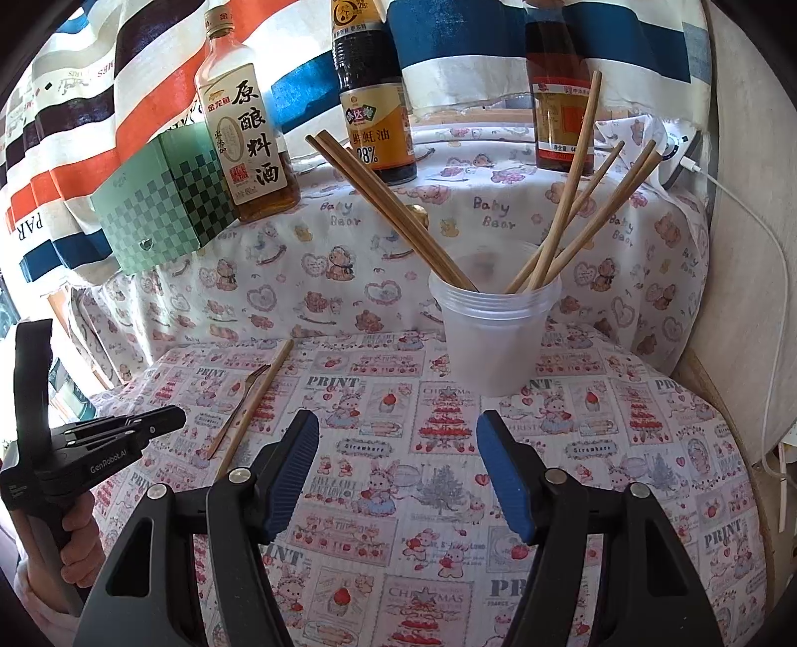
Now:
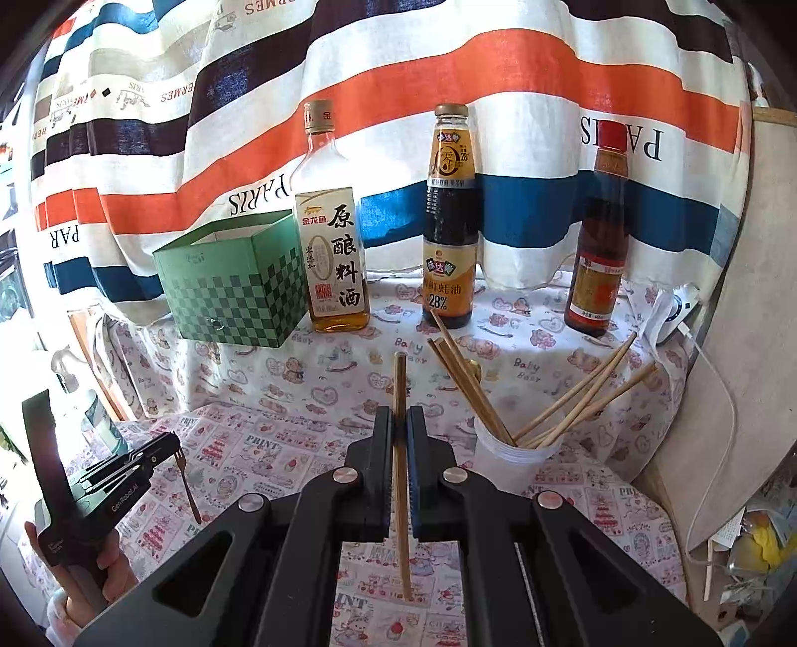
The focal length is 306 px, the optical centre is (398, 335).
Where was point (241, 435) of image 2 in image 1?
[192, 370]
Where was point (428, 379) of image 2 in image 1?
[368, 246]
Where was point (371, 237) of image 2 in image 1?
[290, 117]
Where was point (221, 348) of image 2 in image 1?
[160, 275]
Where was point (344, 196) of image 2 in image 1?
[245, 73]
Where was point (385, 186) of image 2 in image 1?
[295, 64]
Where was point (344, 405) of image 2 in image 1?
[285, 306]
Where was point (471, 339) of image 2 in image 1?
[413, 187]
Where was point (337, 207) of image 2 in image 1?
[239, 84]
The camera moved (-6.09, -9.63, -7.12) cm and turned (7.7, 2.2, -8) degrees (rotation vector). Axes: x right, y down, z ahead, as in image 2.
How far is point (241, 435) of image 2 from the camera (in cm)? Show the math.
Match in image 1: (192, 370)
Lens distortion: too large to triangulate
Depth ≈ 39.0 cm
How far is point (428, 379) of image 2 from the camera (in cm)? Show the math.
Match in image 1: (368, 246)
Lens distortion: small
Without the rotation = (368, 246) rotated by (-7.7, -2.2, 8) degrees = (367, 285)
Shift in y = 285 - 379 = -94 px
Pixels from centre = 285 - 335 = -50 px
Depth = (focal length · move down - pixels from centre · move ahead) / shift = (306 · (-9.63) - (-50) · (-7.12)) / (-94) = (-2946.78 - 356) / (-94) = -3302.78 / (-94) = 35.1 cm
